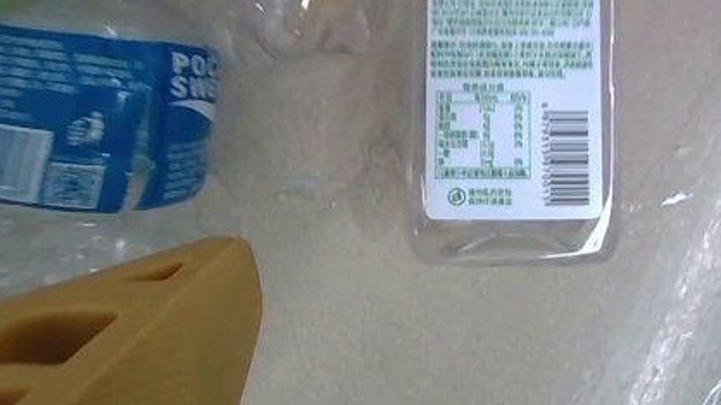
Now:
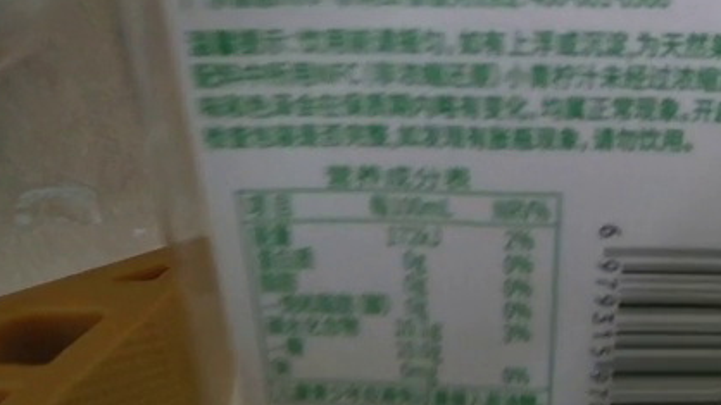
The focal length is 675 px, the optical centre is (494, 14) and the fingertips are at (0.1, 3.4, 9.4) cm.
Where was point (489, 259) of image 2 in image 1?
[509, 115]
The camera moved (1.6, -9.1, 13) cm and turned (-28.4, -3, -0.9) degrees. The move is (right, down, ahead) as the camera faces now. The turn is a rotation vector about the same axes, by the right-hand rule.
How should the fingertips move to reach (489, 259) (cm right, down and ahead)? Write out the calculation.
Match in image 1: (509, 115)
Lens distortion: small
Without the rotation = (509, 115) rotated by (28.4, 3, 0.9) degrees = (548, -230)
Shift in y = -230 − 259 = -489 px
Pixels from centre = -230 − 14 = -244 px
Depth = (focal length × move down − pixels from centre × move ahead) / shift = (675 × (-9.1) − (-244) × 13) / (-489) = (-6142.5 − (-3172)) / (-489) = -2970.5 / (-489) = 6.1 cm
Right of the camera = (x − centre x) × depth / focal length = (489 − 494) × 6.1 / 675 = 0.0 cm
Down from the camera = (y − centre y) × depth / focal length = (259 − 14) × 6.1 / 675 = 2.2 cm
From the fingertips = (right, down, depth) − fingertips = (0.0, 2.2, 6.1) − (0.1, 3.4, 9.4) = (-0.1, -1.2, -3.3) cm
If I closed now, would that point be between the fingertips? no
